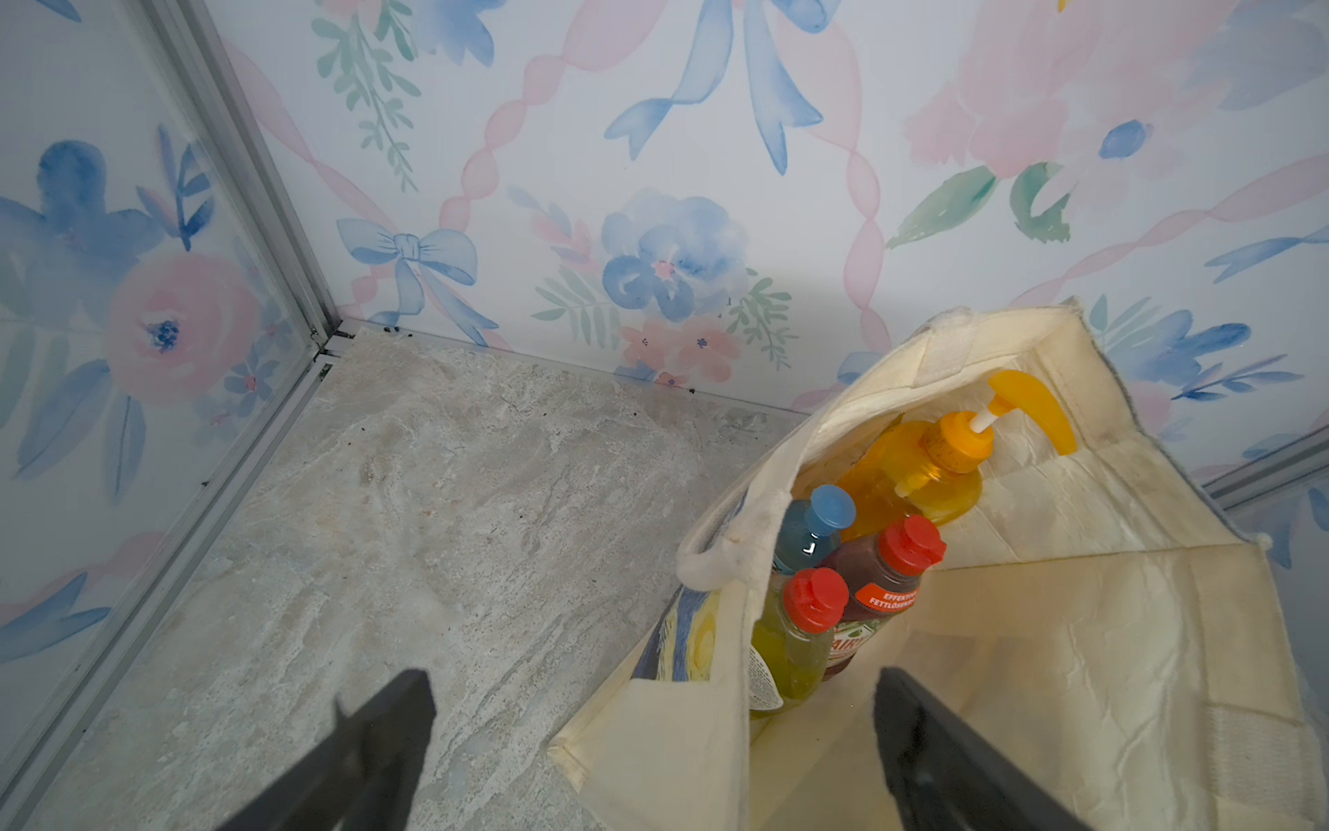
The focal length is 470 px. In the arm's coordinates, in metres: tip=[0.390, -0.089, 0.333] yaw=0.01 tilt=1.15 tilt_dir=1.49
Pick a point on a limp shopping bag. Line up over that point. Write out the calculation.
Limp shopping bag: at (1091, 630)
Where the gripper would land: (572, 782)
Gap right in the image ≈ 0.298 m
Gap up in the image ≈ 0.063 m
Image right, in the arm's axes = (cos(yaw), sin(yaw)) = (cos(0.01), sin(0.01)) = (1.000, 0.010)
Image up, in the arm's axes = (-sin(yaw), cos(yaw)) = (-0.010, 1.000)
Move = gap right × image right + gap up × image up = 0.298 × (1.000, 0.010) + 0.063 × (-0.010, 1.000) = (0.297, 0.066) m
New position = tip + move = (0.390, -0.089) + (0.297, 0.066) = (0.687, -0.023) m
Distance to move = √(0.297² + 0.066²) = 0.304 m
Lined up before moving (within 0.02 m)? 0.304 ≥ 0.02, so no
